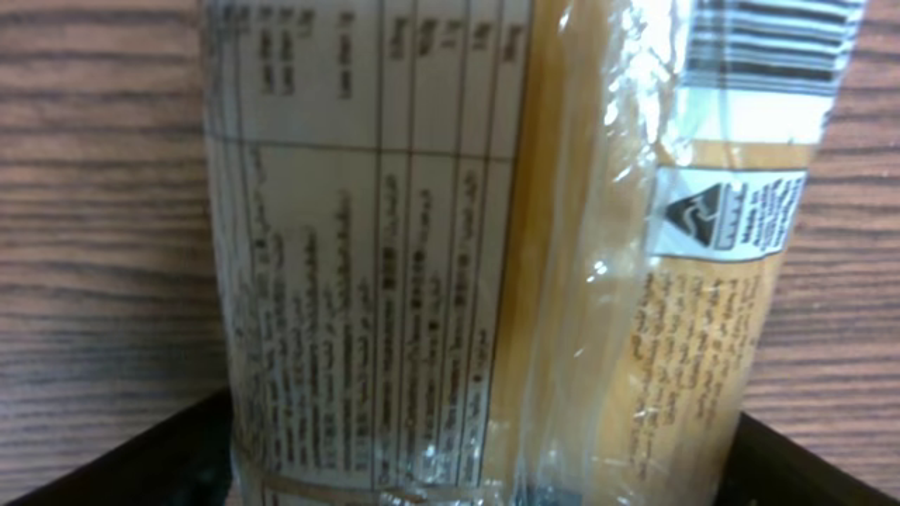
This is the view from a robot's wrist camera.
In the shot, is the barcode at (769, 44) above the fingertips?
yes
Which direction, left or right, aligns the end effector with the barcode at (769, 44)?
right
